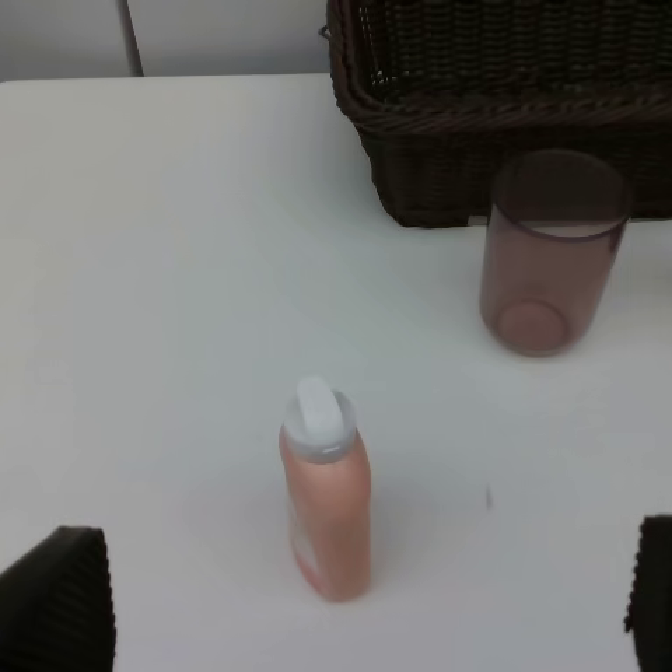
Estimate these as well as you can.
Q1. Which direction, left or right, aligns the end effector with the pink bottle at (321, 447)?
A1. left

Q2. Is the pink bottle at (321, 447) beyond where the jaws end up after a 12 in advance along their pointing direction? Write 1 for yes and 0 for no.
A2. 0

